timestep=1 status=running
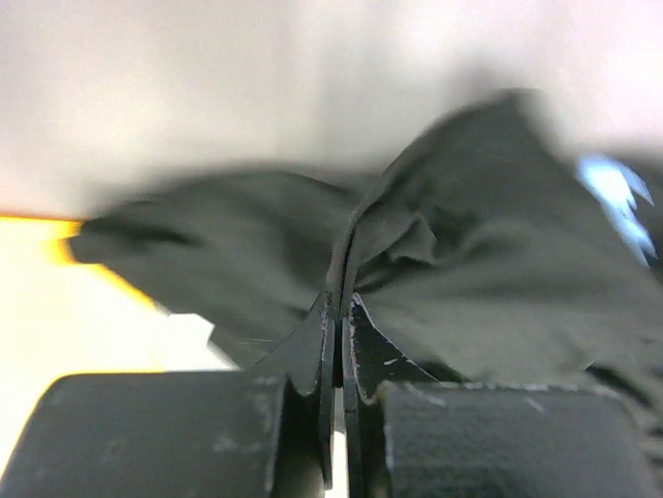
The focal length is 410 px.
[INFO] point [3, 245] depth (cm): 28.2
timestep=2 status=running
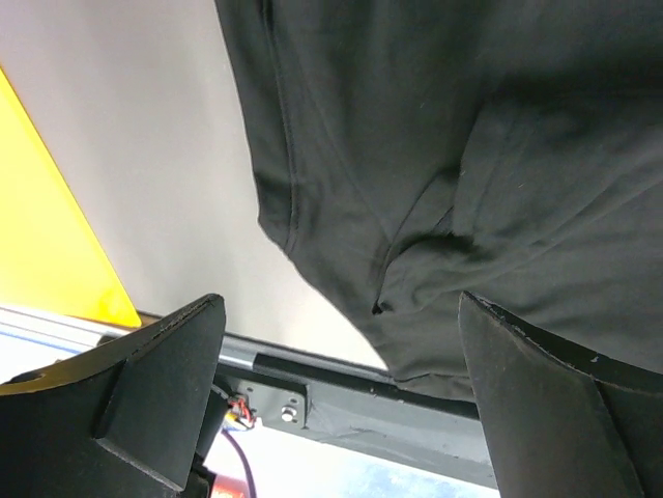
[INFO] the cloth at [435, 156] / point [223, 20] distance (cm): 9.8
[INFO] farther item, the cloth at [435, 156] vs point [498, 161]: cloth at [435, 156]
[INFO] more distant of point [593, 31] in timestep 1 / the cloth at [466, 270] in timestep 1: cloth at [466, 270] in timestep 1
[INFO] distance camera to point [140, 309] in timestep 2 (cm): 33.0
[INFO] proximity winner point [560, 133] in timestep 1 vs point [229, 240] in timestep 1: point [560, 133] in timestep 1
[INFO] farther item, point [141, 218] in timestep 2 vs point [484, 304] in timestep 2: point [141, 218] in timestep 2
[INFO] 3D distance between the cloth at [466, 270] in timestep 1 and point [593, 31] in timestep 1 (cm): 12.6
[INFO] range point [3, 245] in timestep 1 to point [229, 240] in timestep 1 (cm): 17.6
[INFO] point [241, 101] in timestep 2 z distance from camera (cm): 17.2
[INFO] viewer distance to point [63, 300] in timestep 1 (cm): 30.0
